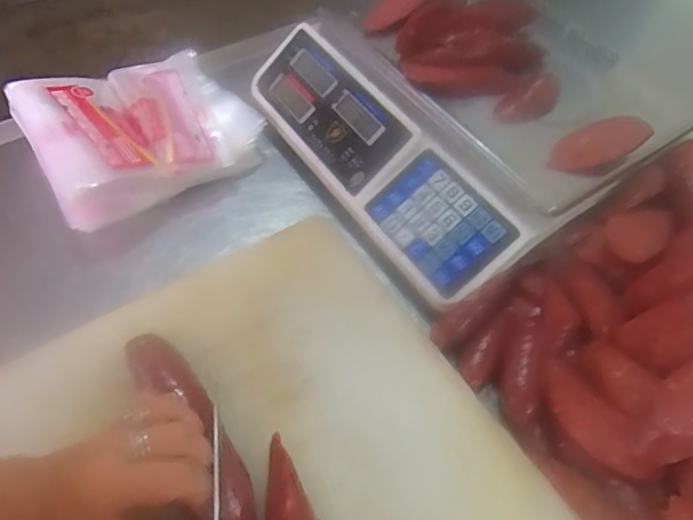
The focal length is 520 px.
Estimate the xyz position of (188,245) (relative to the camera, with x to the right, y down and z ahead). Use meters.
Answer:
(-0.146, -0.014, 0.479)

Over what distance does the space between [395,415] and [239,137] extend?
0.304 m

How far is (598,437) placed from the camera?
0.361 metres

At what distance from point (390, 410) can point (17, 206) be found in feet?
1.403

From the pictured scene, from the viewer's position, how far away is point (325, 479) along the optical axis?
1.140 ft

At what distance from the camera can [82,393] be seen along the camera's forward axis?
359mm

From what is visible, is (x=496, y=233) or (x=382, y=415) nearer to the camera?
(x=382, y=415)

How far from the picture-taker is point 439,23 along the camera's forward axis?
0.477m

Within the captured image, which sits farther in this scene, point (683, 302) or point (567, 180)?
point (567, 180)

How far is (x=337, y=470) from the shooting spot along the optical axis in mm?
352

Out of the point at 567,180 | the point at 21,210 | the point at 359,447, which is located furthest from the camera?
the point at 21,210

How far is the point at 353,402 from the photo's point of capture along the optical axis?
0.377 meters

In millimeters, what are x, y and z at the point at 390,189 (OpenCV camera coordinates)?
(40, -63, 468)

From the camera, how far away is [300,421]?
366 mm

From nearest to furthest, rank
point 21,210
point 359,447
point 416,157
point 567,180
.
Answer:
1. point 359,447
2. point 567,180
3. point 416,157
4. point 21,210

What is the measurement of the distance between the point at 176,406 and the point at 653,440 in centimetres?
30.5

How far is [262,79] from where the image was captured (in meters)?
0.561

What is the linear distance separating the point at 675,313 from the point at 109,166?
0.450 m

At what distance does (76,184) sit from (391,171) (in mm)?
263

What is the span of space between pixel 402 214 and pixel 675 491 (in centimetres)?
27.5

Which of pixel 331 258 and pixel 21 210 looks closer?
pixel 331 258

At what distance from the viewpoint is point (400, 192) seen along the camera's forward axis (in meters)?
0.463

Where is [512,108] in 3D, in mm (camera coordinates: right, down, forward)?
(145, -133, 455)
